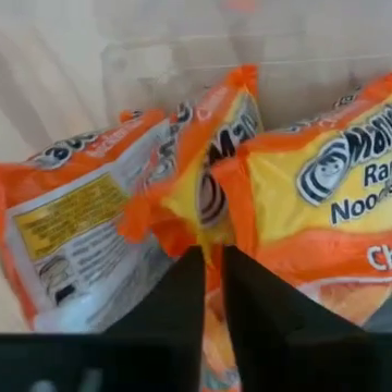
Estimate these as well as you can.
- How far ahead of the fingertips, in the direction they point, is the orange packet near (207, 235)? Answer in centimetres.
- 0.5 centimetres.
